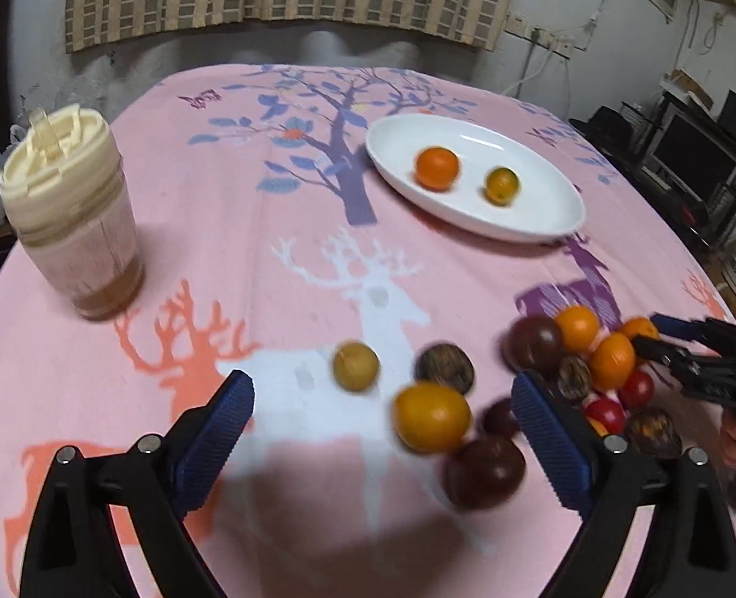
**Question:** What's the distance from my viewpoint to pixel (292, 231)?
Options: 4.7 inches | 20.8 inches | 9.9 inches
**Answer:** 9.9 inches

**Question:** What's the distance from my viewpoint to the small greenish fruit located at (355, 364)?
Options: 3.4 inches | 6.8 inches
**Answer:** 6.8 inches

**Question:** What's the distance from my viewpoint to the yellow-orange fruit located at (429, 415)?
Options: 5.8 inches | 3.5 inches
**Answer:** 5.8 inches

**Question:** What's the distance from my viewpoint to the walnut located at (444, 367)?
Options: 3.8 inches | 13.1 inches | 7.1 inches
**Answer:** 7.1 inches

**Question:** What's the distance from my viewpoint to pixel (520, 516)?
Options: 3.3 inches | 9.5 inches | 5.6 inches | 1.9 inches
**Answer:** 5.6 inches

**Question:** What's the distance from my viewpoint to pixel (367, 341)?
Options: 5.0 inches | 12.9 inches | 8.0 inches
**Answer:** 8.0 inches

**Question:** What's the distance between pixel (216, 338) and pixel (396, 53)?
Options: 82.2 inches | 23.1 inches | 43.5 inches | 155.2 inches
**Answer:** 43.5 inches

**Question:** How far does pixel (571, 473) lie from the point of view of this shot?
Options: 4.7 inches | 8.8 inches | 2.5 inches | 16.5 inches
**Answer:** 2.5 inches

